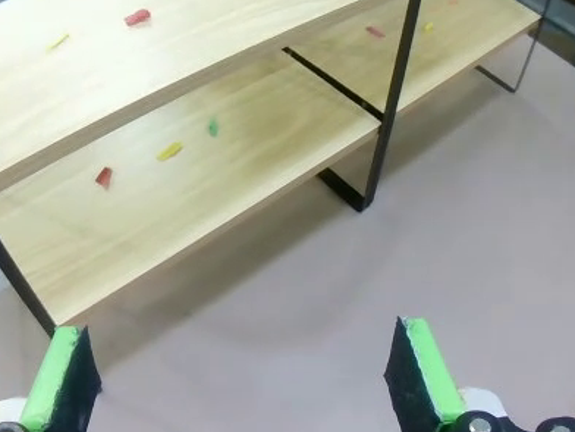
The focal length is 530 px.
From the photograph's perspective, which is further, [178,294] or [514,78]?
[514,78]

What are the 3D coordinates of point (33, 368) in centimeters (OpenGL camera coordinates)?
(-28.8, -17.8, -54.5)

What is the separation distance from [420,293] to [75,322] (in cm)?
40.4

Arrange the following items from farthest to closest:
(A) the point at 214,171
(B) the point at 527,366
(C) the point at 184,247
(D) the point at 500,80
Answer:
(D) the point at 500,80
(B) the point at 527,366
(A) the point at 214,171
(C) the point at 184,247

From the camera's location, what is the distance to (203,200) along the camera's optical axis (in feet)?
1.651

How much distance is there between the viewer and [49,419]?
0.307 ft

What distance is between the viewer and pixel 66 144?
0.298m

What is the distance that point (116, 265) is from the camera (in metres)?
0.454

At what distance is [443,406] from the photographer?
0.347 ft

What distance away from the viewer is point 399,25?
27.29 inches

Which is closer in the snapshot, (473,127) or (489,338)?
(489,338)

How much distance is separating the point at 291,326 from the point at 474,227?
0.291 meters

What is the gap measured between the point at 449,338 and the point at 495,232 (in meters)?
0.179

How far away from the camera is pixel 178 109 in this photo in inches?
22.67

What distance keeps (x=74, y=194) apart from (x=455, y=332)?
17.95 inches

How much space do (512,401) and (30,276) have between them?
0.532 meters

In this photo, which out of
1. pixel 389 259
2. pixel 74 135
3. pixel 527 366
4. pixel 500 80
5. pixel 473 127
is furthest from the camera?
pixel 500 80

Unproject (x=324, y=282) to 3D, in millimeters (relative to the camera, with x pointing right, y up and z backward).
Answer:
(46, -81, -639)

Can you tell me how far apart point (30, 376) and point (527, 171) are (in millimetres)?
744

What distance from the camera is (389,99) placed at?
1.805 feet

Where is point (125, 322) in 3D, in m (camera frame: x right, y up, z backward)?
(-0.186, -0.125, -0.590)

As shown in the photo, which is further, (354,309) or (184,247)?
(354,309)

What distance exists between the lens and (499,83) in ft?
2.917
